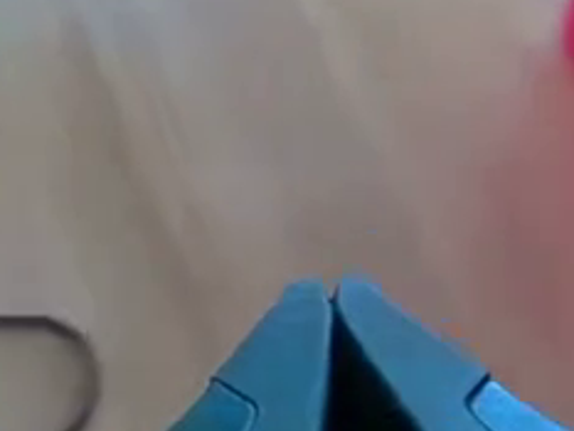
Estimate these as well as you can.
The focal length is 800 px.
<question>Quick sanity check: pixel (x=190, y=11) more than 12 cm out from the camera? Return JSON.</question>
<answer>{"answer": true}</answer>
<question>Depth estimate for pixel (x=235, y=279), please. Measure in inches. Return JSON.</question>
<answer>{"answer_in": 7.7}</answer>
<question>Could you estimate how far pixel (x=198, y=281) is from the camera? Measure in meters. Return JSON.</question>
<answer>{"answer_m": 0.194}</answer>
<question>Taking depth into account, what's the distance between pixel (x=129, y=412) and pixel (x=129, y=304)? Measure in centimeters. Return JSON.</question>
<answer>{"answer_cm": 2.6}</answer>
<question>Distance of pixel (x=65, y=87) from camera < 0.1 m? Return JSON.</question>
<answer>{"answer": false}</answer>
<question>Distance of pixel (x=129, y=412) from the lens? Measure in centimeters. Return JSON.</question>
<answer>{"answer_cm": 17.8}</answer>
